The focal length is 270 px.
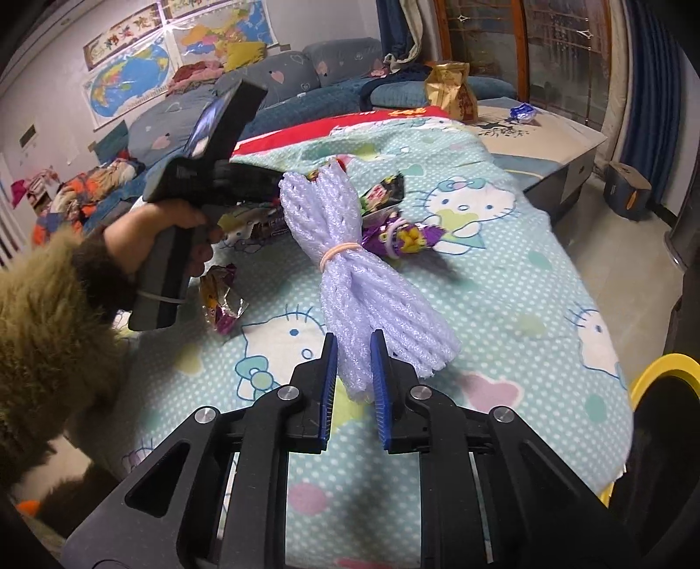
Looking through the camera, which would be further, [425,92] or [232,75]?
[232,75]

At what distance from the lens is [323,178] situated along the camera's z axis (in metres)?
0.168

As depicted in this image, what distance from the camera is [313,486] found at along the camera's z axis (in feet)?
0.363

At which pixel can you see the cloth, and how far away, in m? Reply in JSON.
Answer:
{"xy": [502, 306], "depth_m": 0.159}

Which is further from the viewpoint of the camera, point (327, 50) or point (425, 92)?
point (327, 50)

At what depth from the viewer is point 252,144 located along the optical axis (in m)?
0.585

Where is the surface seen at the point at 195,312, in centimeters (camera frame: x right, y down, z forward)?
(-14.0, 3.1, 21.4)

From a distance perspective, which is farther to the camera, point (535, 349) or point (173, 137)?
point (173, 137)

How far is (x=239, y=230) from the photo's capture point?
0.293 metres

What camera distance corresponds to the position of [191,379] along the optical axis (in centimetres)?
16.9

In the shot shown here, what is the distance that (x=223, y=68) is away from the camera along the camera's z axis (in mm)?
1783

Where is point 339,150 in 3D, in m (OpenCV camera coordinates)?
(-0.014, -0.185, 0.357)

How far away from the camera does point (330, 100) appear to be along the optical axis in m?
1.761

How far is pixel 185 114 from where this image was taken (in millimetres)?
1725

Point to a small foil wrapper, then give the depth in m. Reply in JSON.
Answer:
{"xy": [221, 297], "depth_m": 0.193}

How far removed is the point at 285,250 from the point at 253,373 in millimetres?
123

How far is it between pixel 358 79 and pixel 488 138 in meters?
2.083

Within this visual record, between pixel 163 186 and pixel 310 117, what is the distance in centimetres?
195.3

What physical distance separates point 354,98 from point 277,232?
6.813ft
